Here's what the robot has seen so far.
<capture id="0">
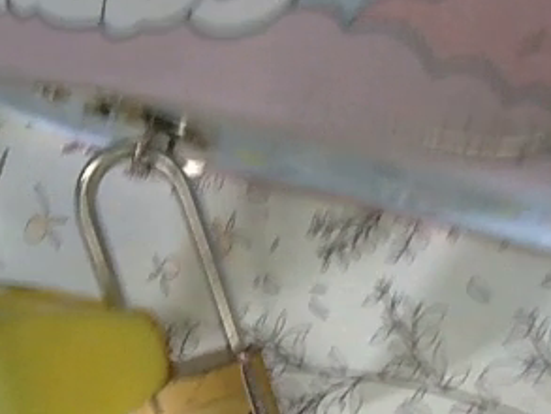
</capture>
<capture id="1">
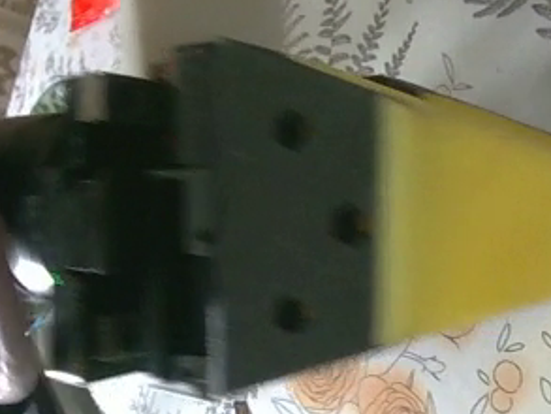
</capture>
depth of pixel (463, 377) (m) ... 0.193
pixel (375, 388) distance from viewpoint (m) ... 0.219
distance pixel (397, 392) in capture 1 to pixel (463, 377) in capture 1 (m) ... 0.025
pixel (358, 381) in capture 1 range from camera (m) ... 0.226
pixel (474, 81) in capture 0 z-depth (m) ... 0.087
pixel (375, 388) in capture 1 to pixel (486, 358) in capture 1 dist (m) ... 0.042
